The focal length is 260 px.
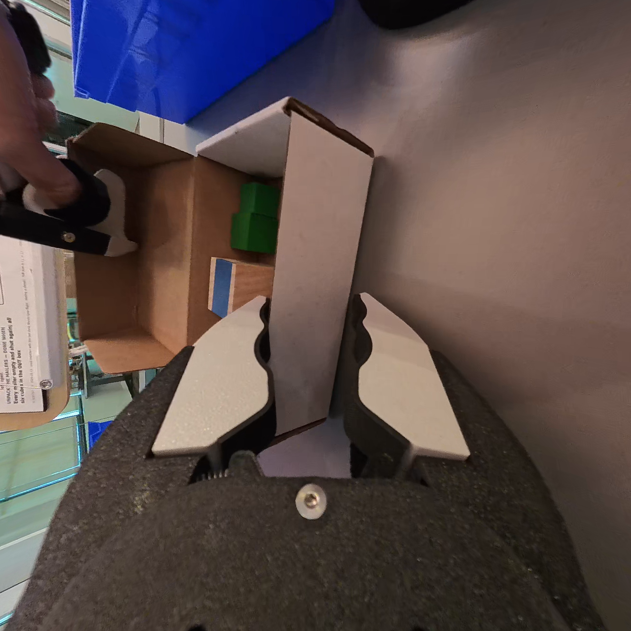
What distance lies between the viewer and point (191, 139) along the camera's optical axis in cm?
31.8

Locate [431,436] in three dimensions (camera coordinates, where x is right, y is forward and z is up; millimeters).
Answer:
(28, 65, -30)

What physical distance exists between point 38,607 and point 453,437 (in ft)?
0.27

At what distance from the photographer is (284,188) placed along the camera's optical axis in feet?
0.34

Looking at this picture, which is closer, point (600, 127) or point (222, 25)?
point (600, 127)

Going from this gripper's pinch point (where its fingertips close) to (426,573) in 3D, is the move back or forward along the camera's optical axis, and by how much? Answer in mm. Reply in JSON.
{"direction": "back", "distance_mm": 103}

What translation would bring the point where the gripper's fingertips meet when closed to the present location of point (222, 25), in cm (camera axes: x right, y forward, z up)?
(-5.6, 1.9, 17.0)

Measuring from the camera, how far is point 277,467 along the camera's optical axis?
0.698 feet

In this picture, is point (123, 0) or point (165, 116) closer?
point (123, 0)

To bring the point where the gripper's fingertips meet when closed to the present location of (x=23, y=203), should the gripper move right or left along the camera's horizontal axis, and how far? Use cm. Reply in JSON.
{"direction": "left", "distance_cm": 17.3}

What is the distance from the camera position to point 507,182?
97mm

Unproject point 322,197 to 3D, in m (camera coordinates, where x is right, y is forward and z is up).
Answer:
(0.003, 0.116, 0.052)

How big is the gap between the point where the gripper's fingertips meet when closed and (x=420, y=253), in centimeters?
5.8

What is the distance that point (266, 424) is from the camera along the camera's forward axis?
7.2 centimetres

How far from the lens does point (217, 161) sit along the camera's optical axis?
176mm

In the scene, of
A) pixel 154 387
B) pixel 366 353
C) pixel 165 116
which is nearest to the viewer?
pixel 154 387

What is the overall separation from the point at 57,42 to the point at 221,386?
445.6cm

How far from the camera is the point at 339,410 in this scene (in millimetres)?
161

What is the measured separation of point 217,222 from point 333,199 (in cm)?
10.3

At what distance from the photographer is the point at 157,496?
53mm

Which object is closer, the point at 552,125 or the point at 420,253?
the point at 552,125

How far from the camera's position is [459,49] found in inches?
4.16

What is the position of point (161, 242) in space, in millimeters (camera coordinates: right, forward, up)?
(-121, 208, 58)

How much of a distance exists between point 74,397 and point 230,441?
647.3 centimetres

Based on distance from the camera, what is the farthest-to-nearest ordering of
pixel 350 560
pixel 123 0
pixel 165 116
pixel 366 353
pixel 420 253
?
pixel 165 116 → pixel 123 0 → pixel 420 253 → pixel 366 353 → pixel 350 560

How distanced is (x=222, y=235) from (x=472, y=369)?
17.5cm

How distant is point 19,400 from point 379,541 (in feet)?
1.67
